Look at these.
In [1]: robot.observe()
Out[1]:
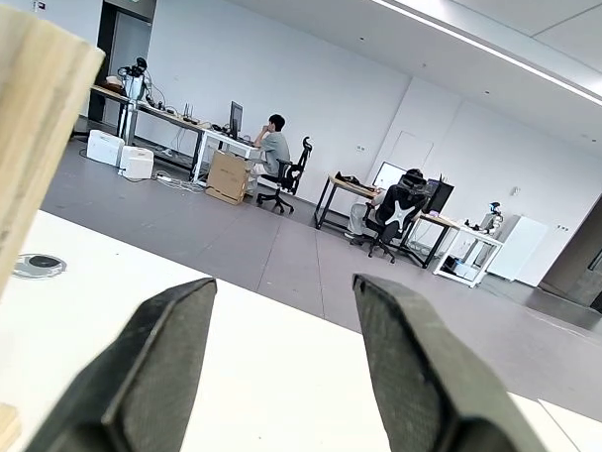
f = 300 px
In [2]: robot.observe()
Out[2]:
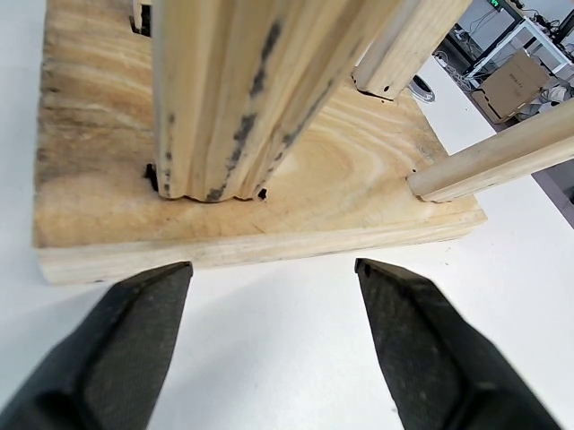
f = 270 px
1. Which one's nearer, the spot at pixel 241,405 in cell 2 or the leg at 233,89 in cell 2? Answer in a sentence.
Out of the spot at pixel 241,405 in cell 2 and the leg at 233,89 in cell 2, closest to the camera is the leg at 233,89 in cell 2.
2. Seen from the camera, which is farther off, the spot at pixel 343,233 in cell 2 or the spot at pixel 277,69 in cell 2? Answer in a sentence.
Out of the spot at pixel 343,233 in cell 2 and the spot at pixel 277,69 in cell 2, the one further from the camera is the spot at pixel 343,233 in cell 2.
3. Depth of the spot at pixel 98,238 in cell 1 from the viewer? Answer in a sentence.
From the lens, the spot at pixel 98,238 in cell 1 is about 0.430 m away.
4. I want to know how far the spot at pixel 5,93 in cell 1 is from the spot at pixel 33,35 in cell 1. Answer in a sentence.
The straight-line distance between the spot at pixel 5,93 in cell 1 and the spot at pixel 33,35 in cell 1 is 0.023 m.
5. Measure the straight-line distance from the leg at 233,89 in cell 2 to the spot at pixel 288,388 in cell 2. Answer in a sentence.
The segment joining the leg at 233,89 in cell 2 and the spot at pixel 288,388 in cell 2 has a length of 0.118 m.
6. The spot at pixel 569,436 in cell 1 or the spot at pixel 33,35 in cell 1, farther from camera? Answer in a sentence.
Comparing the spot at pixel 569,436 in cell 1 with the spot at pixel 33,35 in cell 1, the object at greater depth is the spot at pixel 569,436 in cell 1.
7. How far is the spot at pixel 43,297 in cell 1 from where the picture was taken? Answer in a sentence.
From the lens, the spot at pixel 43,297 in cell 1 is about 0.301 m away.
